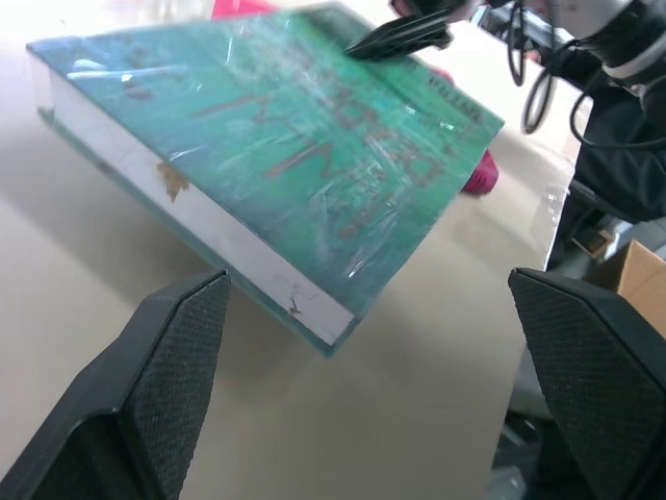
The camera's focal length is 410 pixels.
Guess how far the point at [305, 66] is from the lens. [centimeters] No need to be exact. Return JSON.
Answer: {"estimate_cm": 25}
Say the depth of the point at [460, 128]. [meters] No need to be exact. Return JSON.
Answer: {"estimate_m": 0.28}
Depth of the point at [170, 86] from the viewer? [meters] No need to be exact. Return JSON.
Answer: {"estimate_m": 0.18}
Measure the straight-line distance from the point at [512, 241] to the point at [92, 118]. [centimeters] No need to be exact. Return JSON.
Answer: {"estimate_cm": 27}
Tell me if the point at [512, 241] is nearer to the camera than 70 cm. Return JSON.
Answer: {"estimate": true}
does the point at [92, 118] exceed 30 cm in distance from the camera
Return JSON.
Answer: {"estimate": false}
